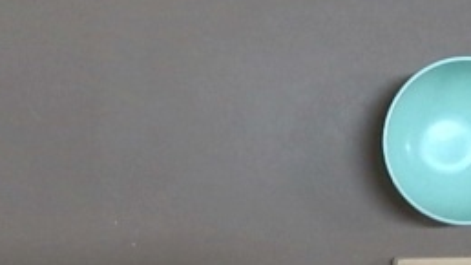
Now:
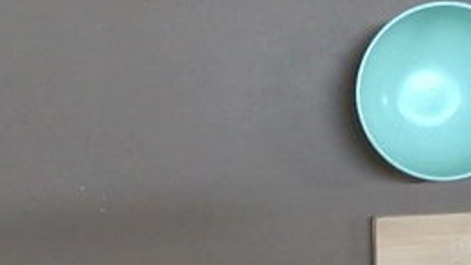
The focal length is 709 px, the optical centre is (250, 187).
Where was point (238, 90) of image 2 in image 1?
[268, 133]
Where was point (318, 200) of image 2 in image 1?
[342, 240]
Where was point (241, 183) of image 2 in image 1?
[269, 222]
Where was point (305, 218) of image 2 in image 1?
[329, 257]
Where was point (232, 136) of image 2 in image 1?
[262, 176]
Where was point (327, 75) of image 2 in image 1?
[353, 122]
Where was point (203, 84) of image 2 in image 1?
[236, 127]
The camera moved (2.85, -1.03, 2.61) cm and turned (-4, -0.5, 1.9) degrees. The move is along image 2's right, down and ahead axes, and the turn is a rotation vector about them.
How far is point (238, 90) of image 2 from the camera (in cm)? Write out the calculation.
In image 1: (268, 133)
Lens distortion: small
Without the rotation = (268, 133) rotated by (4, 0.5, -1.9) degrees = (272, 82)
Disparity in x = 272 - 238 = 34 px
Pixels from centre = 272 - 250 = 22 px
Depth = (focal length * move right - pixels from centre * move ahead) / disparity = (709 * 2.85 - 22 * 2.61) / 34 = (2020.65 - 57.42) / 34 = 1963.23 / 34 = 57.7 cm
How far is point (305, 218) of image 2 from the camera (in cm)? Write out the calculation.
In image 1: (329, 257)
Lens distortion: small
Without the rotation = (329, 257) rotated by (4, 0.5, -1.9) degrees = (336, 205)
Disparity in x = 336 - 305 = 31 px
Pixels from centre = 336 - 250 = 86 px
Depth = (focal length * move right - pixels from centre * move ahead) / disparity = (709 * 2.85 - 86 * 2.61) / 31 = (2020.65 - 224.46) / 31 = 1796.19 / 31 = 57.9 cm
